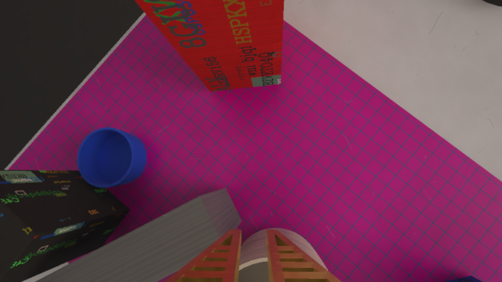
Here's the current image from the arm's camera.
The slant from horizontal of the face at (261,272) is 0 deg.
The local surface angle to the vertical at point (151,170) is 90 deg.
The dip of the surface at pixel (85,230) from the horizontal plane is 90 deg.
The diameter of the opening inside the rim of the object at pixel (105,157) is 0.041 meters.
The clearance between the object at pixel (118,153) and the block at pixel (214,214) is 0.038 meters.
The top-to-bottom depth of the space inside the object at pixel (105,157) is 0.019 meters.
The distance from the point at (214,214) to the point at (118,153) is 0.116 meters.
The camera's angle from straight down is 9 deg.
